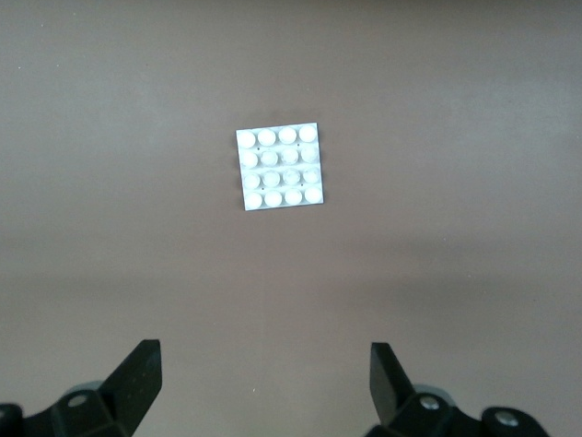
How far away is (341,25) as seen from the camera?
54.1 cm

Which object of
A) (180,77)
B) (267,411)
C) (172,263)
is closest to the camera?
(180,77)

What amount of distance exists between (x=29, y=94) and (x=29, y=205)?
17.6 centimetres

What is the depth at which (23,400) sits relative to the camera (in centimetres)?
63.3

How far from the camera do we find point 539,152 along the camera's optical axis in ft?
1.86

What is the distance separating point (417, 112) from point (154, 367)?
1.769 ft

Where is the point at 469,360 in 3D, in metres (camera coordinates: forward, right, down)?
(0.616, 0.312, 0.248)

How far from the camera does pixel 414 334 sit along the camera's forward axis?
2.006 feet

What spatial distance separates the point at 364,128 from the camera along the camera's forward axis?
565mm

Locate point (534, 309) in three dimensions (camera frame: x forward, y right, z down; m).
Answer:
(0.603, 0.418, 0.156)

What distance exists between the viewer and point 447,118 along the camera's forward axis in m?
0.56

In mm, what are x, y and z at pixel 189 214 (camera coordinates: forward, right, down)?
(585, -167, -7)

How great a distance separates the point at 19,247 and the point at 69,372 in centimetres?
23.4

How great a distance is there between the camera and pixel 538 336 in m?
0.61

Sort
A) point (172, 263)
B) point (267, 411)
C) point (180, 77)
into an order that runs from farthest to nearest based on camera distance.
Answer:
point (267, 411) → point (172, 263) → point (180, 77)

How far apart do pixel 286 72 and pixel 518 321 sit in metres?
0.57

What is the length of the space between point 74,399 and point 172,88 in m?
0.52

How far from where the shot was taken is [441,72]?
551mm

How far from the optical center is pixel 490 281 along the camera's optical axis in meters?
0.60

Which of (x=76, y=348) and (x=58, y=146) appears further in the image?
(x=76, y=348)

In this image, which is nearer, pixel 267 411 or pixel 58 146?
pixel 58 146

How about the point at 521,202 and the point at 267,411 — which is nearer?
the point at 521,202

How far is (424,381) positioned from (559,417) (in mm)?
250
